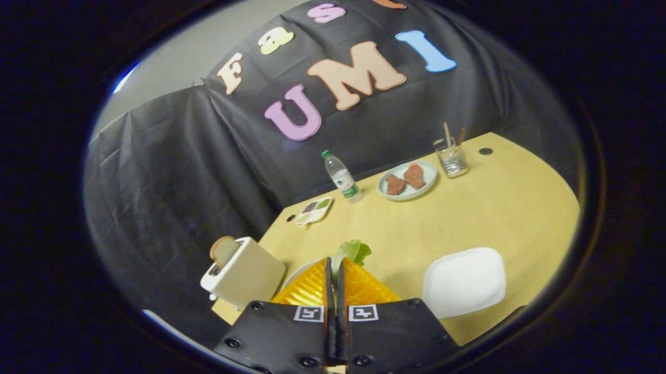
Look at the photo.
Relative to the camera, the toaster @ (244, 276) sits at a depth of 322 millimetres.
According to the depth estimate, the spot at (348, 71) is 588 millimetres from the camera.
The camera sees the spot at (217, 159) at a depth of 848 millimetres.
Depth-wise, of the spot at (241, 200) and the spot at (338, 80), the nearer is the spot at (338, 80).
